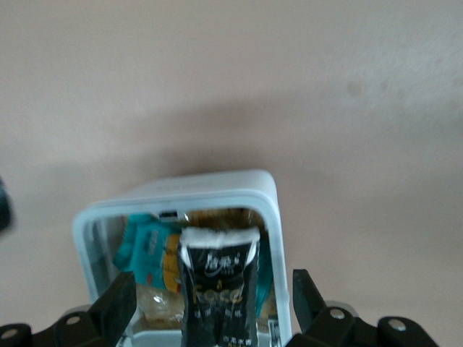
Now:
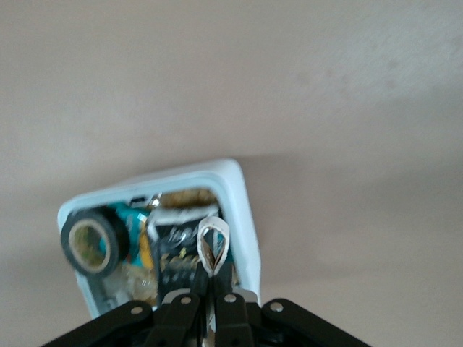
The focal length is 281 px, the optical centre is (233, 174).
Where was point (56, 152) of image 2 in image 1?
[72, 143]
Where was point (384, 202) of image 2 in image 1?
[425, 230]
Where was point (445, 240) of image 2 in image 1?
out of view
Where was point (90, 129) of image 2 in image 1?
[112, 123]
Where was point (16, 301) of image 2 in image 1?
[15, 296]
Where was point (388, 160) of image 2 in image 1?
[435, 186]
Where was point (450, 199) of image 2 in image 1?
out of view
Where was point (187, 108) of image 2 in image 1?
[221, 110]
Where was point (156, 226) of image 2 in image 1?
[189, 249]
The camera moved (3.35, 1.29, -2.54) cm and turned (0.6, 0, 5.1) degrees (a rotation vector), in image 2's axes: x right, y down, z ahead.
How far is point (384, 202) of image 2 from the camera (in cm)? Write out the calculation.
Match in image 1: (425, 230)
Lens distortion: small
Corrected for the turn = (425, 230) rotated by (-0.6, 0, -5.1) degrees = (430, 216)
Disparity in x = 430 - 384 = 46 px
Pixels from centre = 430 - 233 = 197 px
Depth = (focal length × move right - pixels from centre × move ahead) / disparity = (281 × 3.35 - 197 × (-2.54)) / 46 = (941.35 - (-500.38)) / 46 = 1441.73 / 46 = 31.3 cm
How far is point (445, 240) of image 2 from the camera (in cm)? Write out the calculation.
Match in image 1: out of view, so can't triangulate
Depth by eye ≈ 31.2 cm
